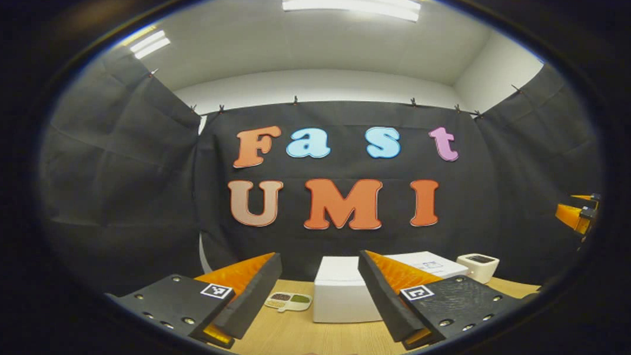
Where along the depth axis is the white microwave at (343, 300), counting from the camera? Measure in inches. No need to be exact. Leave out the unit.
11
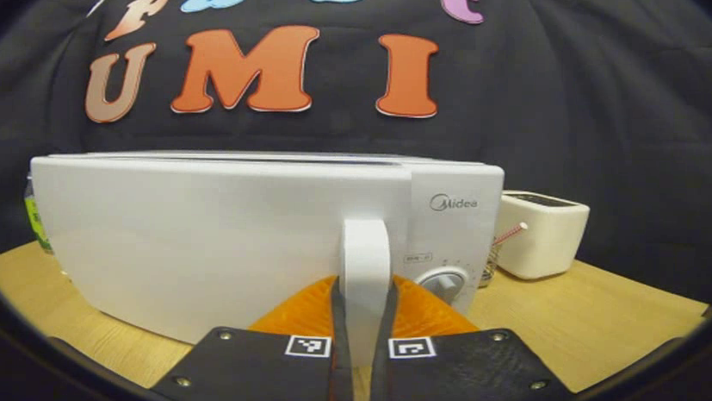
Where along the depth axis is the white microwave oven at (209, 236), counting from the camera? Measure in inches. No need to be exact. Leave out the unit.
5
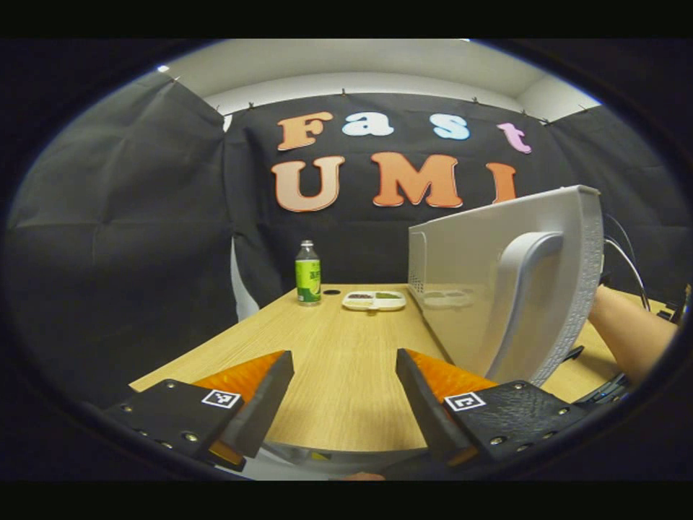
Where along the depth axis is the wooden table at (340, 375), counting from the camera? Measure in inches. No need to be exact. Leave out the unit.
10
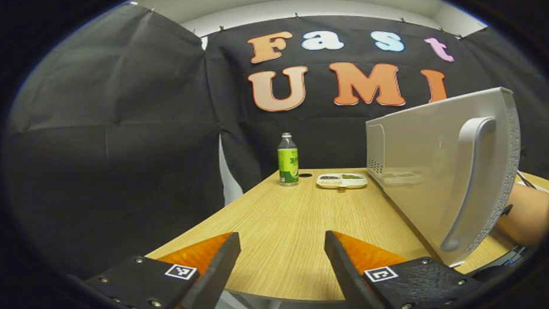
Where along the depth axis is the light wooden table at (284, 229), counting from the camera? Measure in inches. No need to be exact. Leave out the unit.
12
